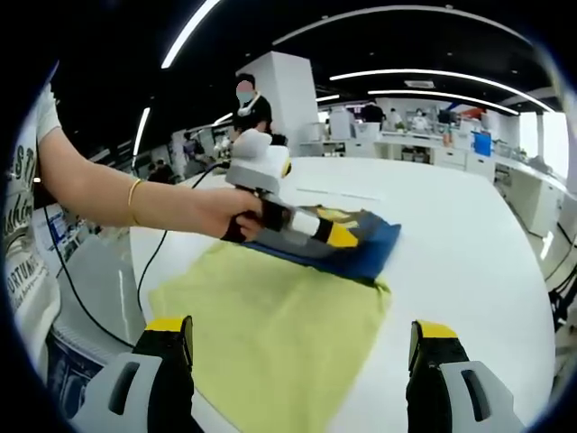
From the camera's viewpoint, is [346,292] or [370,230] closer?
[346,292]

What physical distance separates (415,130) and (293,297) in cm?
617.1

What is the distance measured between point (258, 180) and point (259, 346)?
0.188 metres

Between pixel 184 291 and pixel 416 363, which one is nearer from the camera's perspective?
pixel 416 363

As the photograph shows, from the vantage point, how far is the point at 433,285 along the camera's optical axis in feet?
0.696

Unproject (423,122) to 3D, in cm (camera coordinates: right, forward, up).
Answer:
(370.4, 407.5, 323.7)

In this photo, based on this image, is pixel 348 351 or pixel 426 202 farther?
pixel 426 202

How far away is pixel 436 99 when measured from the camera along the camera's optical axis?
12.045ft

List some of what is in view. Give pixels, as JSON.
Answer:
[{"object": "cable", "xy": [150, 262]}]

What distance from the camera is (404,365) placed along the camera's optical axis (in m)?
0.135

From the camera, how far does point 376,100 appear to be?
16.152 feet

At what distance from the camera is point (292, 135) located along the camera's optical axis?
9.030ft

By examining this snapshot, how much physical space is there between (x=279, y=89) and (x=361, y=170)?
2.538m

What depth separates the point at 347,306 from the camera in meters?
0.221

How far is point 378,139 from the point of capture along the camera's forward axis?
2141 mm

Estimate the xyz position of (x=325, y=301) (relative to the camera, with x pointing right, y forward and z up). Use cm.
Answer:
(3.5, 23.4, -9.1)

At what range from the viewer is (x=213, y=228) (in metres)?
0.209

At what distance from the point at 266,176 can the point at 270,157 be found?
2.7 cm
